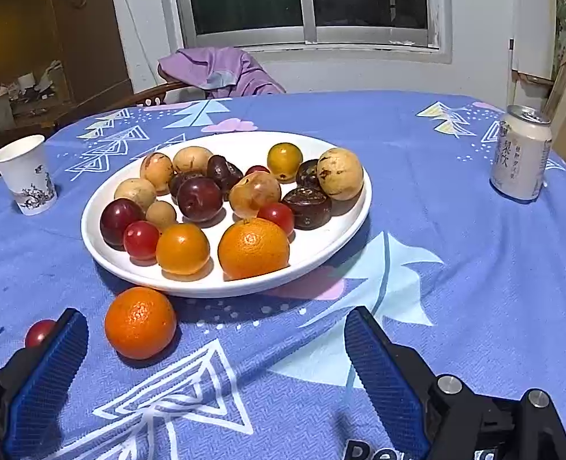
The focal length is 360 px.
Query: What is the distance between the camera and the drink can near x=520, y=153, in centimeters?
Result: 29.9 centimeters.
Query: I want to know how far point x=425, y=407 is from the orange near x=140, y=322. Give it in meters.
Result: 0.161 meters.
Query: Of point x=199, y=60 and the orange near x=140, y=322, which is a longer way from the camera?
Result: Point x=199, y=60.
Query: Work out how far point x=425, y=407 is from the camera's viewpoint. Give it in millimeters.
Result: 71 millimeters.
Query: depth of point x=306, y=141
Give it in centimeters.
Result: 37.8 centimeters.
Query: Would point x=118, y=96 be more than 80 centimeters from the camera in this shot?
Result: Yes.
